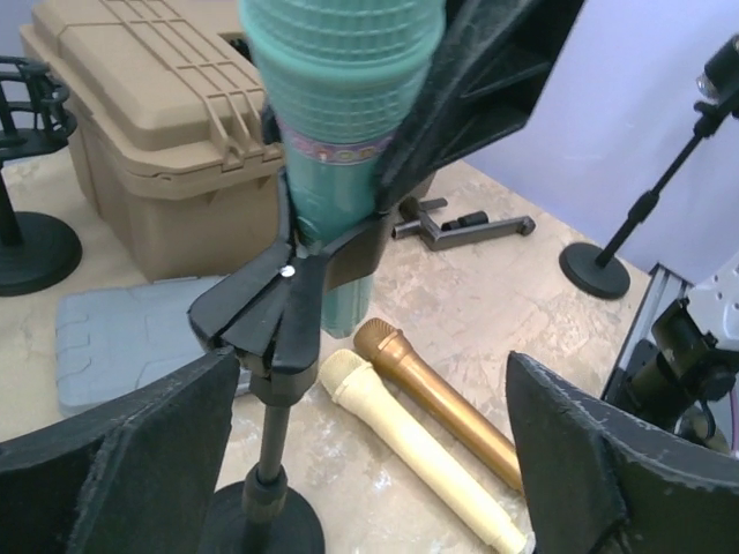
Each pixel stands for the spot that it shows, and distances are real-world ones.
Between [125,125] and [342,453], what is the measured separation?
322 mm

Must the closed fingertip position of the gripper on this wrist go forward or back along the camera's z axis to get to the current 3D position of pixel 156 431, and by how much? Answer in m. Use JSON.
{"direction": "back", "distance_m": 0.049}

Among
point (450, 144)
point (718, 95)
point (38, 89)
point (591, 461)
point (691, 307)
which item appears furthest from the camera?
point (718, 95)

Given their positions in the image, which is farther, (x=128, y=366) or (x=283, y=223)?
(x=128, y=366)

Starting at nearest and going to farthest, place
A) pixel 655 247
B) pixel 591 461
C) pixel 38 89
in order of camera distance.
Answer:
pixel 591 461
pixel 38 89
pixel 655 247

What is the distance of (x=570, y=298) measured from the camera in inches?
26.65

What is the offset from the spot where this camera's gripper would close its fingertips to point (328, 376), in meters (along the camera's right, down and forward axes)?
(-0.039, 0.067, 0.316)

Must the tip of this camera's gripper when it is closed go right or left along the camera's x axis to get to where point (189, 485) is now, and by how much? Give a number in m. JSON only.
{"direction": "left", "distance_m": 0.042}

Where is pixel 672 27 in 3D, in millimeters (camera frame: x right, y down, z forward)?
(394, -325, 618)

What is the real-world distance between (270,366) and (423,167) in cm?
7.5

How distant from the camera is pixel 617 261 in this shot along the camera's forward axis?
74.4 cm

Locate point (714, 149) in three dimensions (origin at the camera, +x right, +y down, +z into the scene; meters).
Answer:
(0.476, -0.176, 0.653)

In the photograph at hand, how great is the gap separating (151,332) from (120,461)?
14.86 inches

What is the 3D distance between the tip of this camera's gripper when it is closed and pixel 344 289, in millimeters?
65

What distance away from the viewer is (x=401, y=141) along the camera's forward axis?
0.135 m

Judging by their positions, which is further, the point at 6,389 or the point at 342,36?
the point at 6,389

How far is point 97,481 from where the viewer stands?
0.080 meters

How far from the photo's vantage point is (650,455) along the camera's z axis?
73 mm

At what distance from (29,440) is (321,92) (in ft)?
0.275

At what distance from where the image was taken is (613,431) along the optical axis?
0.277 feet

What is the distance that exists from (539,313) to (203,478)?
582 mm

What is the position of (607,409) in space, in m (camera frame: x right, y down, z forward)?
(0.048, 0.027, 0.097)

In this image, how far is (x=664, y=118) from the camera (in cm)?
67.2

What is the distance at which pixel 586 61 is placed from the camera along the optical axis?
699 mm

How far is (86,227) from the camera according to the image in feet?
1.842

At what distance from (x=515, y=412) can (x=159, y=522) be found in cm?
8.9

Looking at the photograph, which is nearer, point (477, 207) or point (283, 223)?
point (283, 223)
